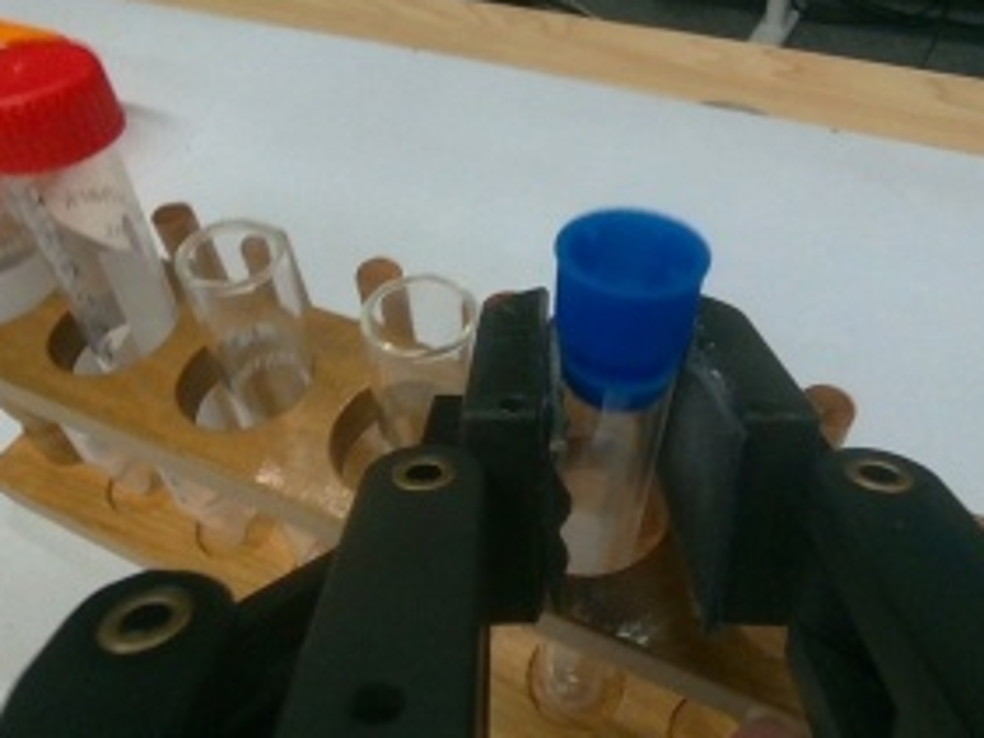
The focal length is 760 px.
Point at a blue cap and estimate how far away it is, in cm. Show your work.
Pixel: (632, 257)
Endpoints: (632, 211), (632, 407)
Size in pixels = 407 - 211 = 196 px
Real size ≈ 2.0 cm
Distance = focal length × real size / size in pixels = 760 × 2.0 / 196 = 7.8 cm
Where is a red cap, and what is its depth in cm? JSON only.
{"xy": [29, 99], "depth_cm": 10.0}
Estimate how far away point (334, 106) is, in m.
0.34
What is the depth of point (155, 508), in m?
0.19
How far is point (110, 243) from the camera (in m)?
0.12
